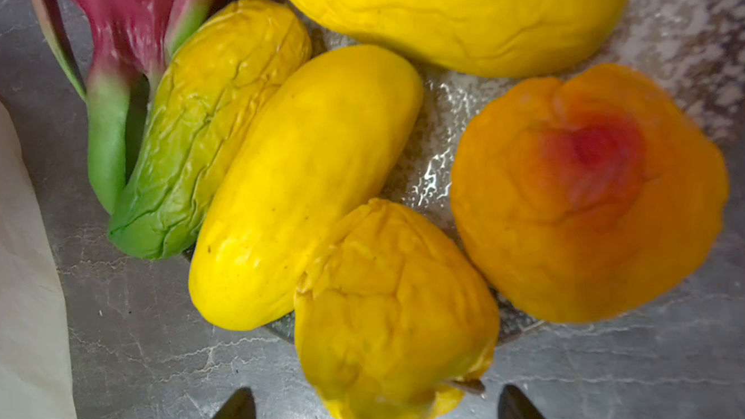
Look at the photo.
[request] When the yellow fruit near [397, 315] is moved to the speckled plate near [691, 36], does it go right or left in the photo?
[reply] right
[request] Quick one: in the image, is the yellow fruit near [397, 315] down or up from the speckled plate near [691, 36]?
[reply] down
